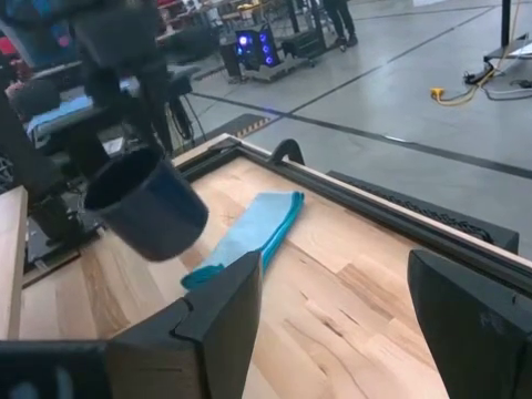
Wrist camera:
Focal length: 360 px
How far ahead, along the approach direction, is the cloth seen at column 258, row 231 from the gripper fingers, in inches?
14.7 in
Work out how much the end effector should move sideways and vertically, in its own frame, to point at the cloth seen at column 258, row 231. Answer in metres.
left 0.071 m, then down 0.165 m
